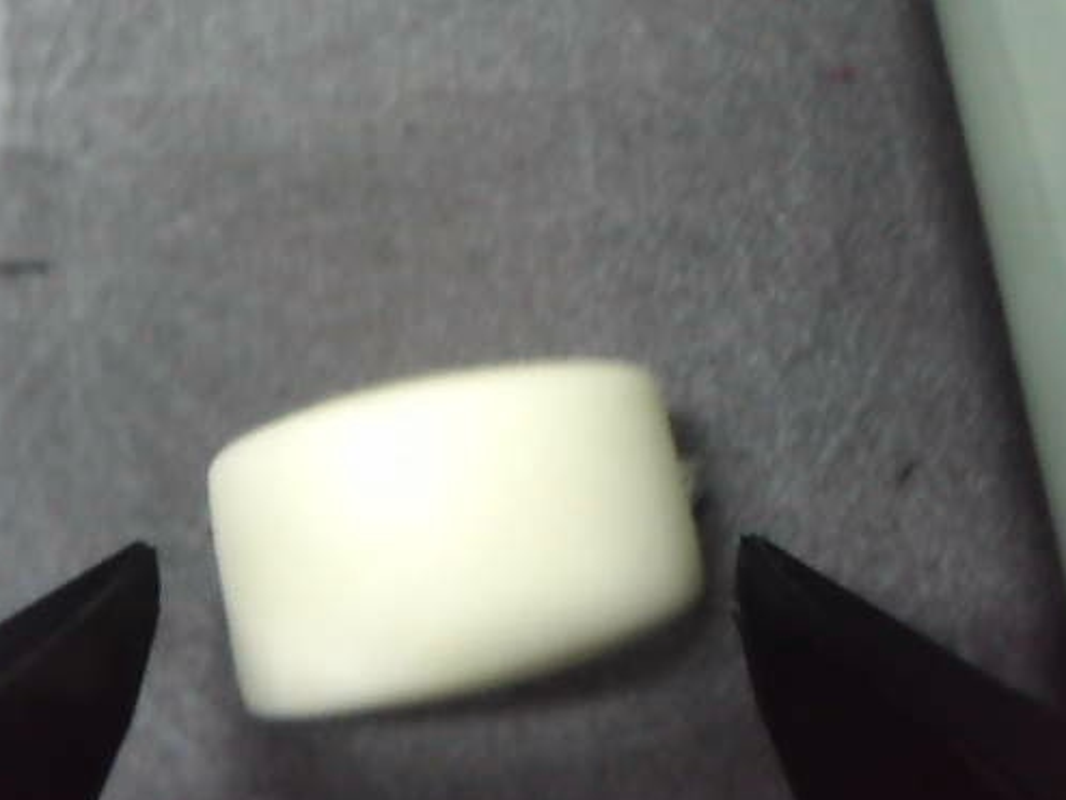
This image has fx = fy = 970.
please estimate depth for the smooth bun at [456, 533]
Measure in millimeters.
About 114 mm.
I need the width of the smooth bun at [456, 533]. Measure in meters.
About 0.038 m.
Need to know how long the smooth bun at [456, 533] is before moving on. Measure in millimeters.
About 63 mm.
